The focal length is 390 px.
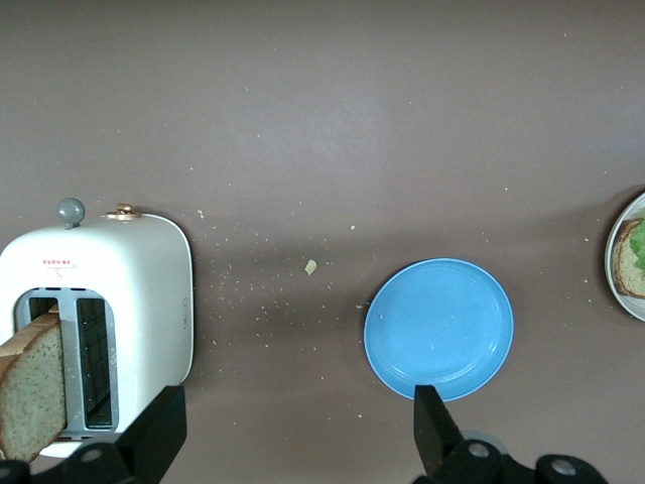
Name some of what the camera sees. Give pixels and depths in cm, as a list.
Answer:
- toaster (97, 323): 38.0 cm

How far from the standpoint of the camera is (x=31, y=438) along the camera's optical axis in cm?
32.5

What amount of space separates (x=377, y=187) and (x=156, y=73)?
0.992 ft

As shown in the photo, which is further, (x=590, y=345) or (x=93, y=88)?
(x=590, y=345)

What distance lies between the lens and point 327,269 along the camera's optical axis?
514 millimetres

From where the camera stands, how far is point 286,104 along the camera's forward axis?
0.478 meters

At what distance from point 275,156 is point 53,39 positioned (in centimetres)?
29.1

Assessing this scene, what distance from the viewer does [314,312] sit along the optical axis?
523 millimetres

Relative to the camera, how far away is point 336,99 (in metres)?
0.480

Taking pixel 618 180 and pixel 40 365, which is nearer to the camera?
pixel 40 365

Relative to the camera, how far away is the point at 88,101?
469mm

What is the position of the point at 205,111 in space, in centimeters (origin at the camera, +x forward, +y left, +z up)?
(47.6, 14.8, 16.5)

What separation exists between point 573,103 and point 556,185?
10.3 centimetres

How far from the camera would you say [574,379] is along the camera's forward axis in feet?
1.813

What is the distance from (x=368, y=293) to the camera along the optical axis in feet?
1.709

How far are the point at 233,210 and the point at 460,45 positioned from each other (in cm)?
34.6

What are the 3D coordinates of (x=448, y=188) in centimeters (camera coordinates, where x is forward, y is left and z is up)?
(50.2, -15.8, 7.5)
